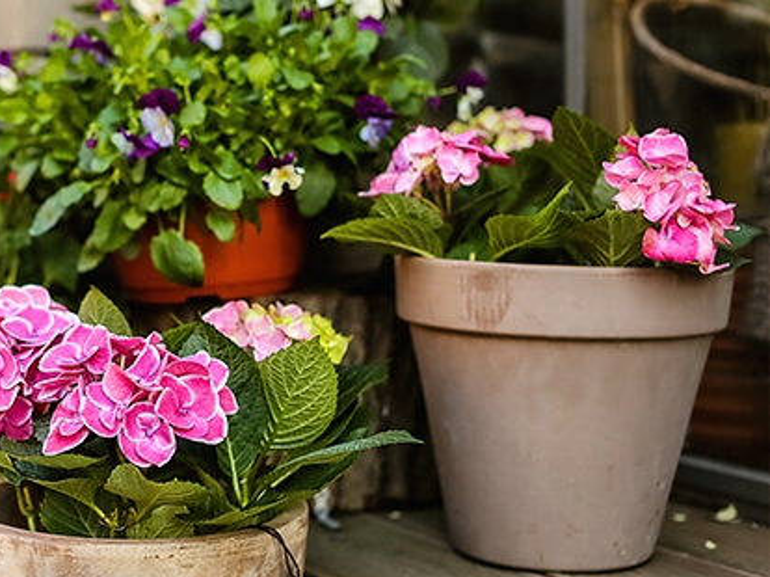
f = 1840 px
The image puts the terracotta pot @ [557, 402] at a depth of 1.21 meters.
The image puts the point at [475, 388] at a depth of 1.23 meters.
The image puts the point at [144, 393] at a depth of 1.05 meters.
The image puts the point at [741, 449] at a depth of 1.44 meters.
